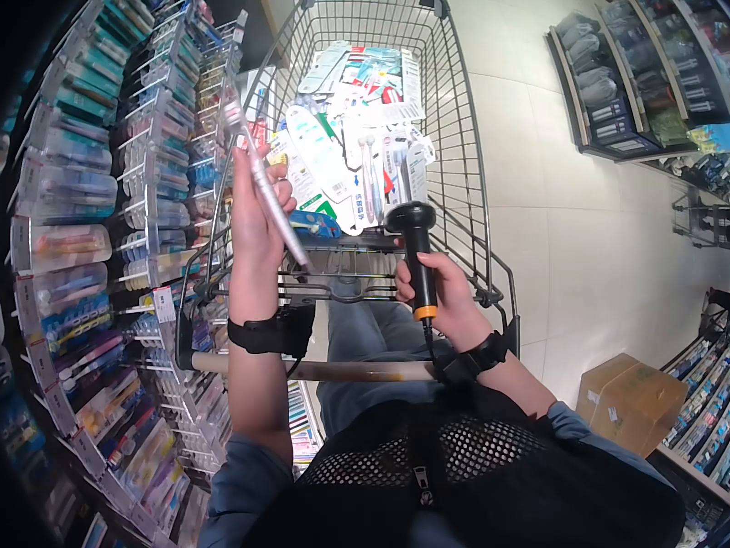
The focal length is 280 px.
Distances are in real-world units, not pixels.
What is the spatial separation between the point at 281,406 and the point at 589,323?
6.220 ft

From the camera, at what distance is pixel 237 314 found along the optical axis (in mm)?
260

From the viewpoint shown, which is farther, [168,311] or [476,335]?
[168,311]

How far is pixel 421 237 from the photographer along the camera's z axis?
0.328m

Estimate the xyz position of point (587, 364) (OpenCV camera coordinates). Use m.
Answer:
(1.547, 0.635, 1.431)

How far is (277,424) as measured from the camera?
297 mm

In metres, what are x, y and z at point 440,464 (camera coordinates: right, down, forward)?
(0.060, 0.162, 0.192)

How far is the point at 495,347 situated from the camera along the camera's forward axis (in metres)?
0.302

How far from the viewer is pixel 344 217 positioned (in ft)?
1.898

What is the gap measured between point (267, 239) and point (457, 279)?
21.0cm

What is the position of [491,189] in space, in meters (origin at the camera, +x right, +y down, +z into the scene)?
(0.679, -0.471, 1.367)

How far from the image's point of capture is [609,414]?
1.115 metres

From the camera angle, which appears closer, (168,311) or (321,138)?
(168,311)

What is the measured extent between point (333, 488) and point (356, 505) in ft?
0.100

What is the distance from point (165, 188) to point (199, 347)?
405mm

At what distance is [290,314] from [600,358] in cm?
217.8

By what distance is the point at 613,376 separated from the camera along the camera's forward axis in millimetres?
1344

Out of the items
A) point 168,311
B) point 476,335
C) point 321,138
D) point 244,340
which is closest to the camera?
point 244,340

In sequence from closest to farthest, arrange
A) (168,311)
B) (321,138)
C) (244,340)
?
(244,340) → (168,311) → (321,138)

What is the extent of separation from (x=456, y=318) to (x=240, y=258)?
24.6 cm

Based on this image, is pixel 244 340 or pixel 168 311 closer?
pixel 244 340

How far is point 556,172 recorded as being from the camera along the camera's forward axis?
1248 mm

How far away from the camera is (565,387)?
147.9 cm
